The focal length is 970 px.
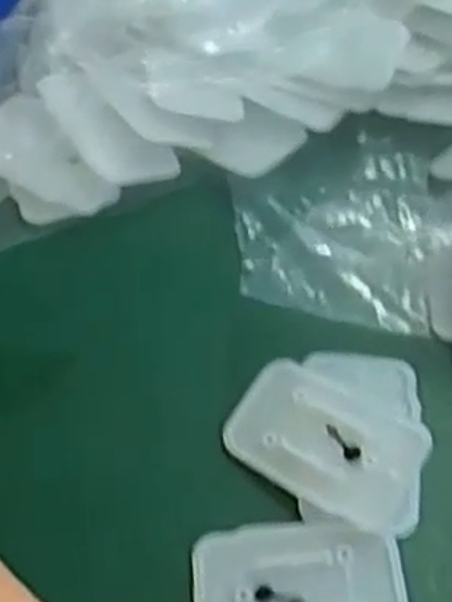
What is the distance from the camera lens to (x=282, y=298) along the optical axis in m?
0.399

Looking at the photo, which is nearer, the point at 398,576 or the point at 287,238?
the point at 398,576

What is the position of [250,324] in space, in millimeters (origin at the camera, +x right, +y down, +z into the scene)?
(10, 9, 390)

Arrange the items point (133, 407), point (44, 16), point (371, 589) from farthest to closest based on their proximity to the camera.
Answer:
point (44, 16) > point (133, 407) > point (371, 589)

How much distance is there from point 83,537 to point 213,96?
187 mm

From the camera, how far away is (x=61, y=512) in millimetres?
360

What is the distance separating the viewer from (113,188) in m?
0.410

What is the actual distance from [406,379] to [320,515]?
2.50 inches

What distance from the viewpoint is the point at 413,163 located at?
1.416 feet

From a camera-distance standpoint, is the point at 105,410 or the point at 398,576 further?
the point at 105,410

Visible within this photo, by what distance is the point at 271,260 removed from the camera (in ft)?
1.334

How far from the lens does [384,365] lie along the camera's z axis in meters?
0.378

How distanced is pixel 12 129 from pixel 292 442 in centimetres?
18.2

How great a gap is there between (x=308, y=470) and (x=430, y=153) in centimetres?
16.4

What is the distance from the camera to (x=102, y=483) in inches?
14.34

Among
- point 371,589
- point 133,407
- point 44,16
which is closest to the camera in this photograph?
point 371,589

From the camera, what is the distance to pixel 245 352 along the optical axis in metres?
0.382

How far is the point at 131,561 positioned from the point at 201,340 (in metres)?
0.087

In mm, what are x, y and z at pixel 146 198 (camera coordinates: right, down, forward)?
(-34, -44, 415)

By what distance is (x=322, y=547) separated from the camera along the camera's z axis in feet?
1.114

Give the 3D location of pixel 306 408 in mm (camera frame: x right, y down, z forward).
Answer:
(30, 39, 361)

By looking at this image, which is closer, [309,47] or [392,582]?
[392,582]

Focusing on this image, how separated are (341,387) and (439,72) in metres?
0.159
